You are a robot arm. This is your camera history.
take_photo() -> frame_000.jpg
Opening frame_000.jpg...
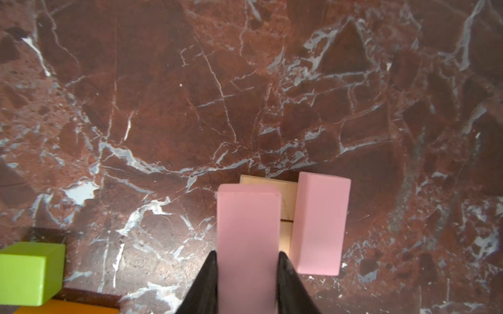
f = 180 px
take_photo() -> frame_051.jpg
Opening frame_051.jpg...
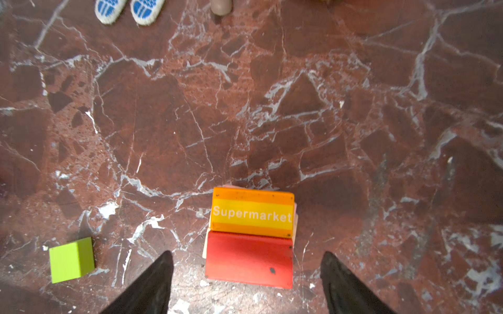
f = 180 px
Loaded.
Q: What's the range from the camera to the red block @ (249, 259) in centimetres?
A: The distance between the camera and the red block @ (249, 259) comes out to 12.1 centimeters.
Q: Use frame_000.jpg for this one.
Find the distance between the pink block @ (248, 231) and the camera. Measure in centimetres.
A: The pink block @ (248, 231) has a depth from the camera of 8.3 centimeters.
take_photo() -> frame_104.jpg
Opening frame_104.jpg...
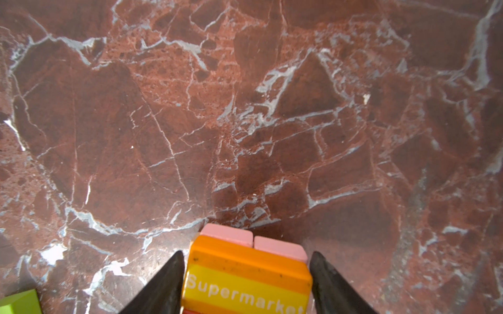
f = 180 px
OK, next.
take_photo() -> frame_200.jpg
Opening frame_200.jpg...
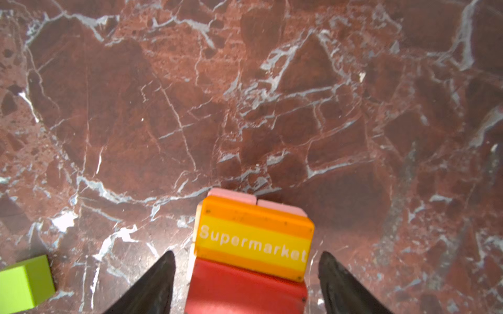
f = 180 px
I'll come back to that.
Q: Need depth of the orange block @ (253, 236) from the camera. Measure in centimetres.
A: The orange block @ (253, 236) has a depth from the camera of 8.7 centimeters.
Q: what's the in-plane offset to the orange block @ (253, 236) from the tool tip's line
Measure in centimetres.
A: Relative to where the gripper currently aims, the orange block @ (253, 236) lies 0.5 centimeters to the right and 1.6 centimeters up.
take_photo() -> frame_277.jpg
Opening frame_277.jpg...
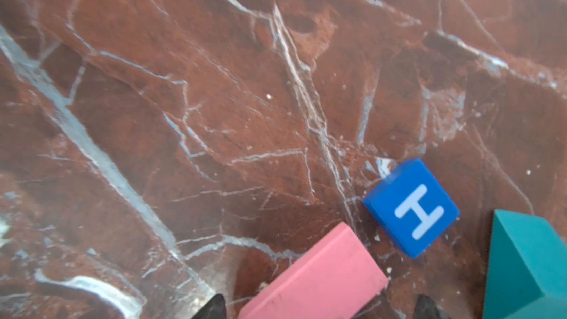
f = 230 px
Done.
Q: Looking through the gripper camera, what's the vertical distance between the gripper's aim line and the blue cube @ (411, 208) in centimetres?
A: Aligning the fingers with the blue cube @ (411, 208), as seen in the wrist camera, takes a vertical move of 2.9 centimeters up.
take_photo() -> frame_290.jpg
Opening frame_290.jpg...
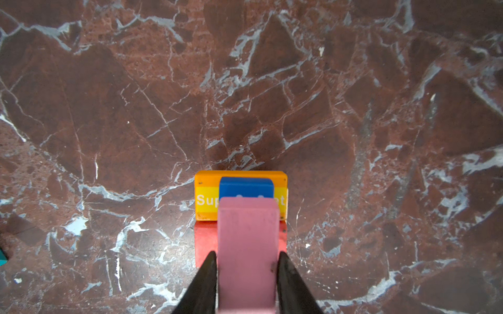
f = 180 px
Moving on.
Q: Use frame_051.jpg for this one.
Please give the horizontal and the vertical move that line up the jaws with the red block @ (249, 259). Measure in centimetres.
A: The alignment correction needed for the red block @ (249, 259) in the gripper's frame is 0.4 centimeters to the right and 2.5 centimeters down.
